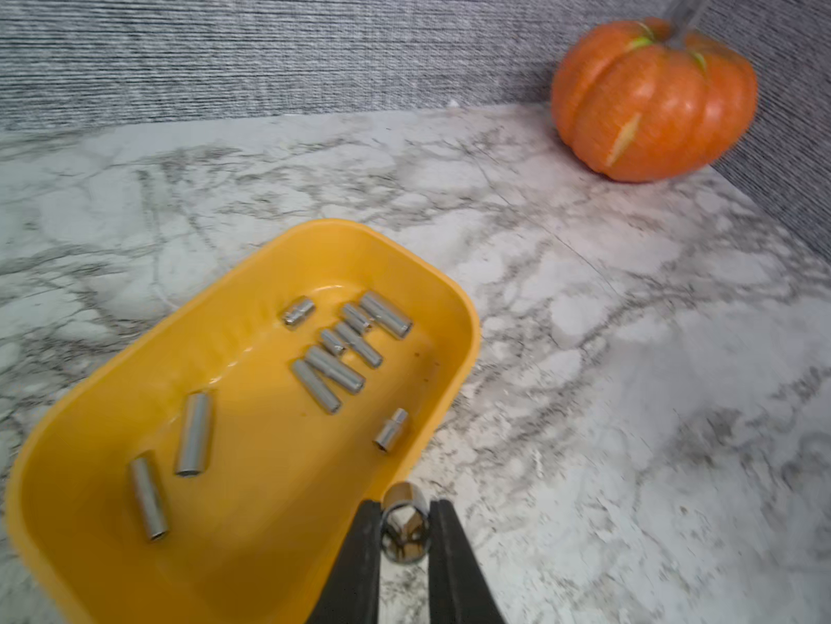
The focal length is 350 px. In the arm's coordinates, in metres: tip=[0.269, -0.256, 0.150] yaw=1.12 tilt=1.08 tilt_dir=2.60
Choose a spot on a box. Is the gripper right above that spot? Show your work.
Box: pixel (233, 410)
Going straight down, the gripper lands at: (363, 547)
Gap right in the picture ~ -0.091 m
Gap up in the picture ~ 0.073 m
Picture right, in the arm's axes = (cos(yaw), sin(yaw)) = (cos(1.12), sin(1.12)) = (0.436, 0.900)
Picture up, in the arm's axes = (-sin(yaw), cos(yaw)) = (-0.900, 0.436)
Move = gap right * picture right + gap up * picture up = -0.091 * (0.436, 0.900) + 0.073 * (-0.900, 0.436) = (-0.105, -0.050) m
New position = tip + move = (0.269, -0.256) + (-0.105, -0.050) = (0.164, -0.306) m
Distance to move = sqrt((-0.105)**2 + (-0.050)**2) = 0.116 m
Lined up (within 0.02 m)? 0.116 >= 0.02, so no
